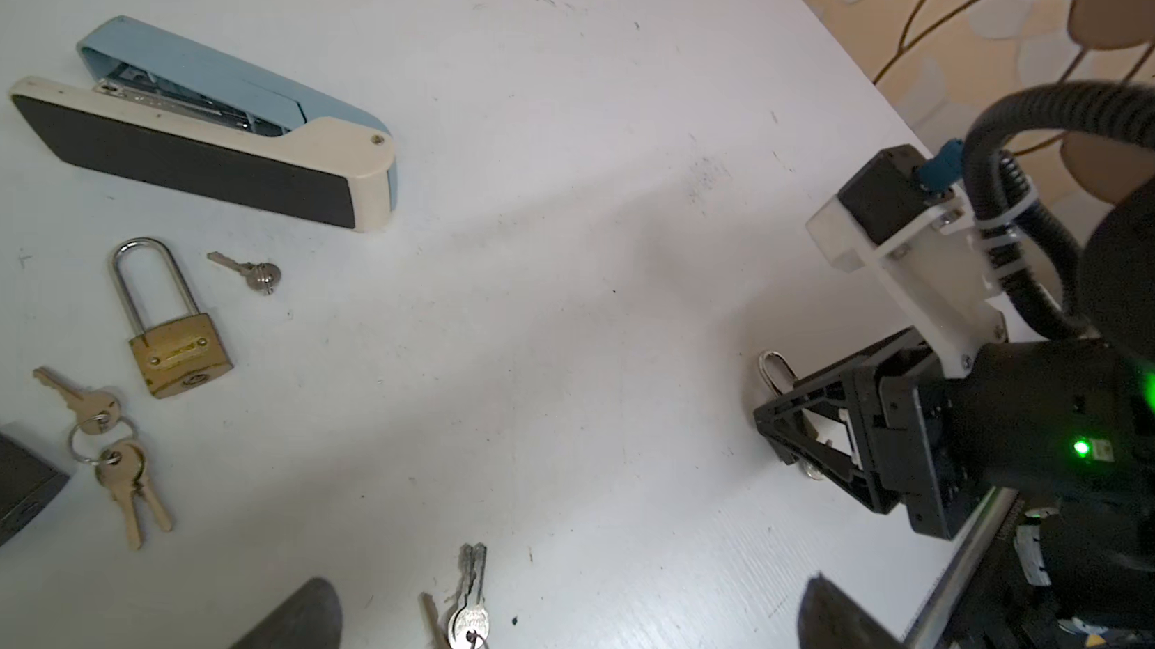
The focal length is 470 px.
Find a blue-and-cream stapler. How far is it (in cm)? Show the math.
Pixel: (208, 133)
Edges: (191, 193), (224, 54)
Size in pixels = √((224 − 191)² + (193 − 54)²) = 143 px
Real size ≈ 6.7 cm
Depth = focal length × real size / size in pixels = 470 × 6.7 / 143 = 22.0 cm
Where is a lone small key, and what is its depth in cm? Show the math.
Pixel: (248, 270)
Edges: (208, 258), (279, 282)
Size in pixels = √((279 − 208)² + (282 − 258)²) = 75 px
Real size ≈ 3.5 cm
Depth = focal length × real size / size in pixels = 470 × 3.5 / 75 = 21.9 cm
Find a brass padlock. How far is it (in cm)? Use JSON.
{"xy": [177, 350], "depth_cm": 20.1}
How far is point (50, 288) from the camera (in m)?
0.205
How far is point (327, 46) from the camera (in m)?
0.298
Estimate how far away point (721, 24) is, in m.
0.445
